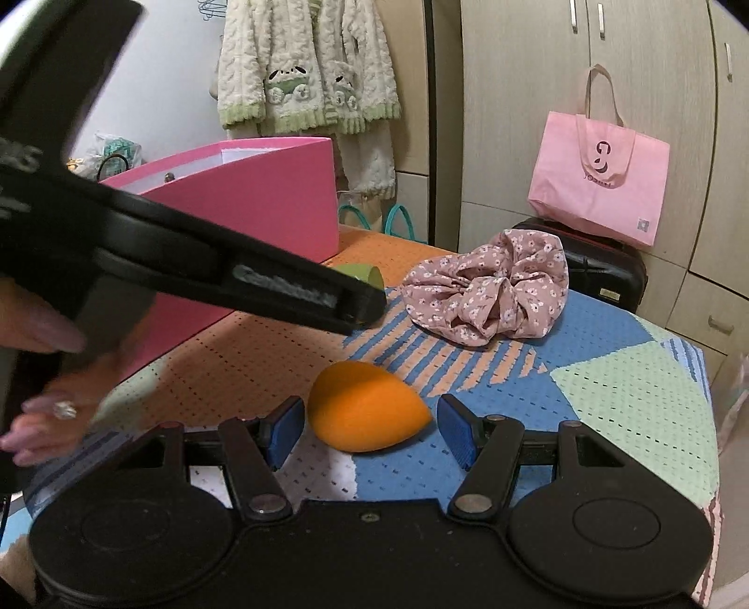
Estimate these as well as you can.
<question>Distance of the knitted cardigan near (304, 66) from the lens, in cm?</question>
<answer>about 74.0 cm</answer>
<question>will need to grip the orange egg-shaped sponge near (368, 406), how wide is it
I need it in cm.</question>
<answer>about 4.8 cm</answer>
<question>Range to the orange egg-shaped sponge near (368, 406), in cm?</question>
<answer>about 14.1 cm</answer>
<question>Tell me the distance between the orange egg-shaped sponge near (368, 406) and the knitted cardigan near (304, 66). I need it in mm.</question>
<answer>about 959 mm</answer>
